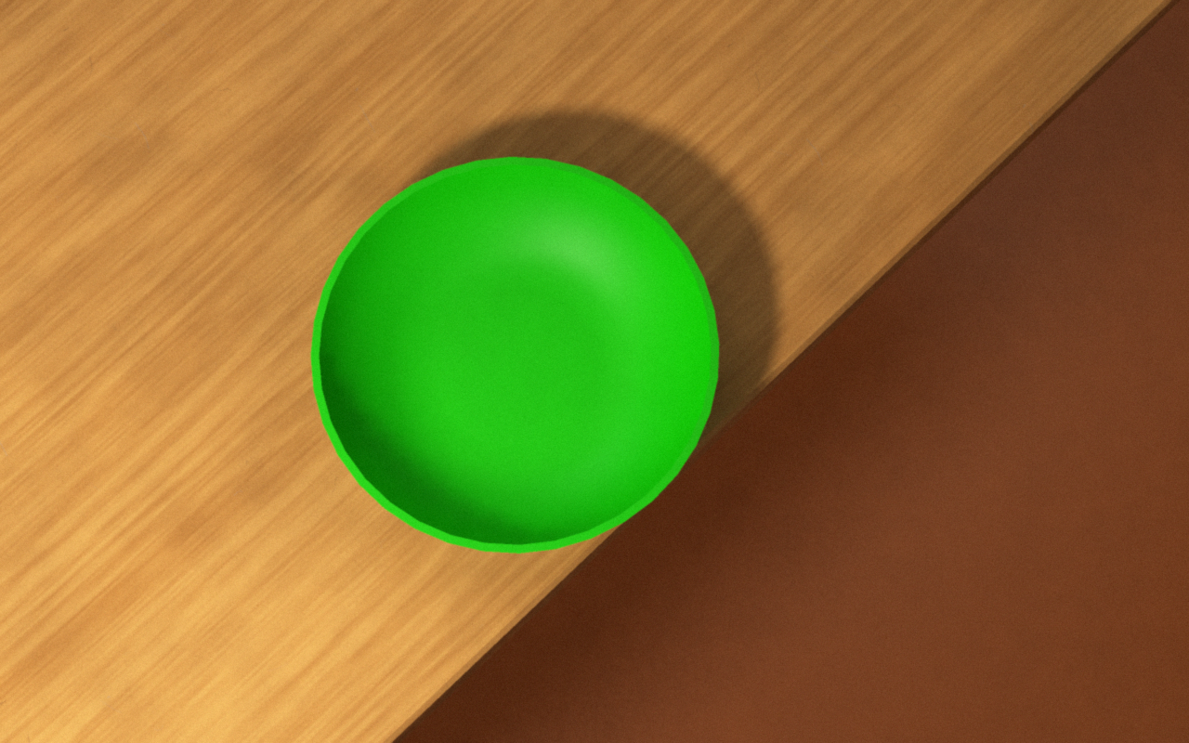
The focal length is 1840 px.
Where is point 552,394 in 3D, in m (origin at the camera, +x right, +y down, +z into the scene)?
(-0.016, 0.008, 0.684)

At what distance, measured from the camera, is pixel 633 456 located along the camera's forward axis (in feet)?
2.20

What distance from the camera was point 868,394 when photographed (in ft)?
5.06

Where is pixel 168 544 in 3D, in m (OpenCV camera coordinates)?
(-0.156, 0.063, 0.674)

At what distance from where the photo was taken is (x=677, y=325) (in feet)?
2.22

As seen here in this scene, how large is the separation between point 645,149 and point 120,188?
20.2 cm

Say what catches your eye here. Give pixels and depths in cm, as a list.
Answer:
- bowl (515, 355): 68.7 cm

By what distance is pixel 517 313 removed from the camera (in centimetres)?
69.1

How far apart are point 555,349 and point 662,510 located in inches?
33.14

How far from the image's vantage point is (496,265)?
0.69 m

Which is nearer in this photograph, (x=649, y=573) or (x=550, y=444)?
(x=550, y=444)

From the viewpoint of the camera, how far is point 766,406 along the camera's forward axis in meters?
1.54

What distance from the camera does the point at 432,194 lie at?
67.7 centimetres

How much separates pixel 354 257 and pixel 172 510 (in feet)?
0.38

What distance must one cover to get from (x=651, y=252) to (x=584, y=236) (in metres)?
0.03

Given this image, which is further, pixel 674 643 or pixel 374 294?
pixel 674 643

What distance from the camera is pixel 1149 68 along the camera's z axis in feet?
5.29

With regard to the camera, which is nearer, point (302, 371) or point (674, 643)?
point (302, 371)
